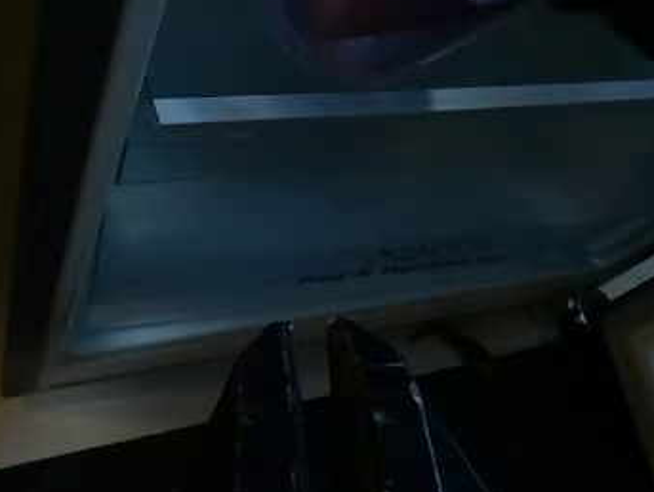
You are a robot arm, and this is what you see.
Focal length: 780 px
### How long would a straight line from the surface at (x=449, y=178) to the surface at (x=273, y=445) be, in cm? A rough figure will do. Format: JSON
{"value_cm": 35}

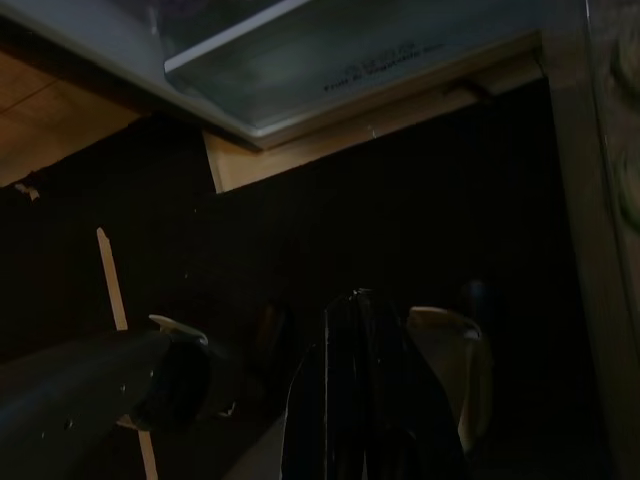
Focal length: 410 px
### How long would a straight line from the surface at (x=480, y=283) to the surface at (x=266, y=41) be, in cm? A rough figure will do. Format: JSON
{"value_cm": 44}

